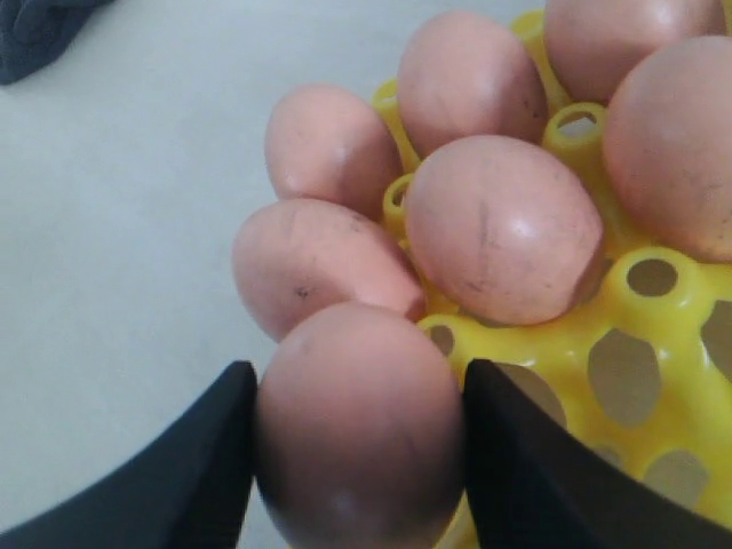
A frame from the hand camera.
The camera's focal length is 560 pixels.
1. Distance of the surface at <33, 122> relative to the surface at <148, 359> in millimeters?
Just about 288mm.
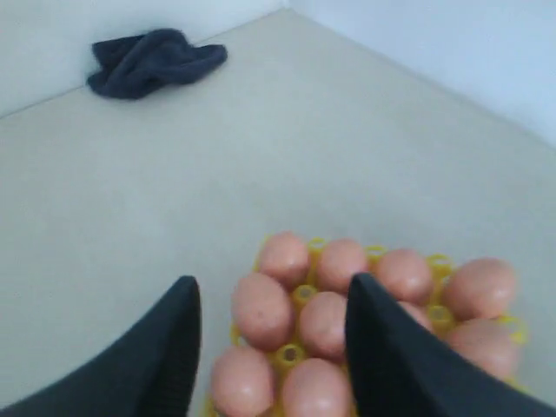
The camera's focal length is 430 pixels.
2. Distance of the surface at <514, 182> relative to the surface at <100, 76> in millimeters?
Just about 565mm.
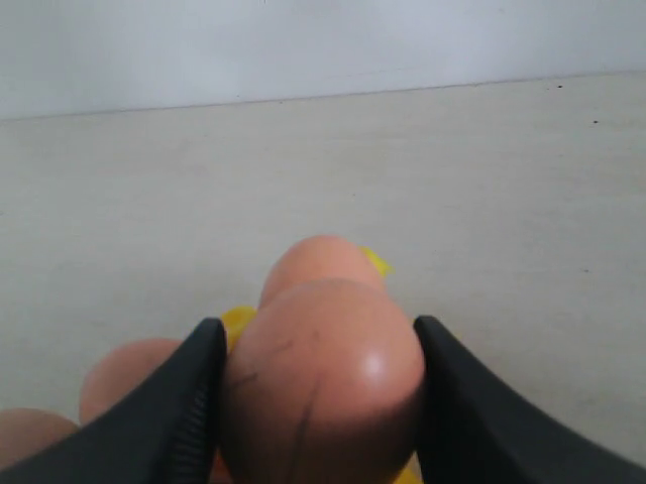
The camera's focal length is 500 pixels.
3. Distance of the surface at <291, 103> relative to the surface at <55, 134> in millimeters?
Just about 286mm.
